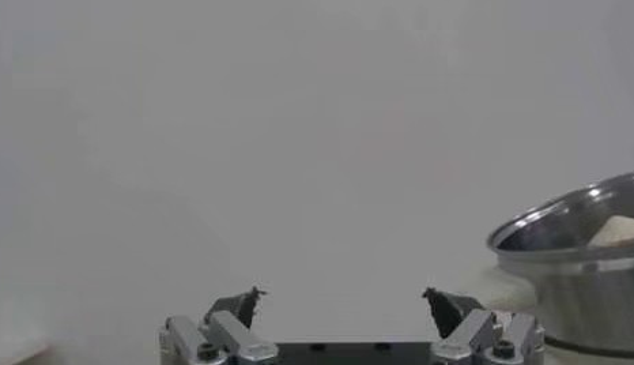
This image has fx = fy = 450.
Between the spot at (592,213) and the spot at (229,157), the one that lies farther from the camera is the spot at (229,157).
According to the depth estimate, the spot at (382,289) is 657 mm from the camera.
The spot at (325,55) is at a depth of 656 mm.
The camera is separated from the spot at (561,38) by 653 mm.
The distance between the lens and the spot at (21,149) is 686 mm.
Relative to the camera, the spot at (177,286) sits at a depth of 673 mm.
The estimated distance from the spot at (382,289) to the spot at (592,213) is 303 mm.
